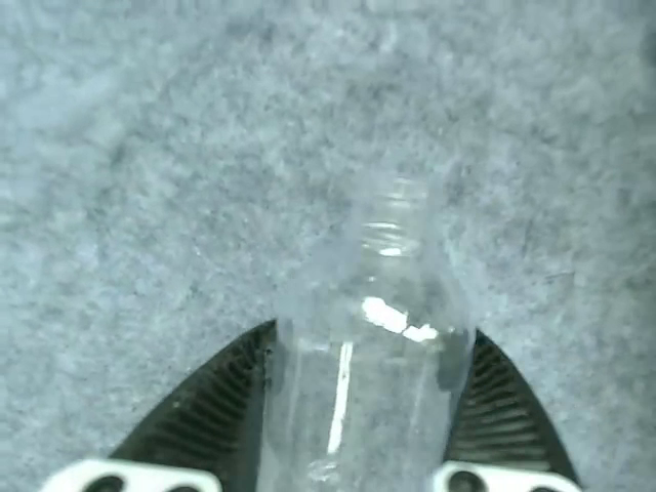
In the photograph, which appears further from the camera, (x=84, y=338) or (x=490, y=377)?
(x=84, y=338)

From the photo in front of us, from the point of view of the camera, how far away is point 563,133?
0.364ft

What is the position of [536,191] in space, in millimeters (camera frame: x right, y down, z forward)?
(49, -14, 114)

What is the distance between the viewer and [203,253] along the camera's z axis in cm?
11.8

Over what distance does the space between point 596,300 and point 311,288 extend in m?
0.075

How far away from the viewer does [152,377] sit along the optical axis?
125 mm

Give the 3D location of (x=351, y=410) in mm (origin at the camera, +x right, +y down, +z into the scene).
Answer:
(3, 43, 121)

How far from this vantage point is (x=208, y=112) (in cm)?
11.0

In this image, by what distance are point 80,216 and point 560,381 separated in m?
0.133

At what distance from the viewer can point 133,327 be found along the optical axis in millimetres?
122

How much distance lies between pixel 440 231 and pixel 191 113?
0.067m

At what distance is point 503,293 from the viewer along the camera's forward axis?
0.121 metres

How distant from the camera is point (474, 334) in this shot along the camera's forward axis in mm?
118

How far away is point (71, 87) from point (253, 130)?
1.69 inches

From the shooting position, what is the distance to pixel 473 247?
11.8cm

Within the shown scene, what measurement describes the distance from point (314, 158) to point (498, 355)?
64 mm

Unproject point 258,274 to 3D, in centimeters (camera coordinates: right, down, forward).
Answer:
(-2.1, 0.7, 11.9)

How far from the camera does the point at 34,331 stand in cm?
12.2

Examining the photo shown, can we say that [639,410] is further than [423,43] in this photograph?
Yes

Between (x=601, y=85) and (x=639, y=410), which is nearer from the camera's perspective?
(x=601, y=85)

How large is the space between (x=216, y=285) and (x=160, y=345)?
23 millimetres
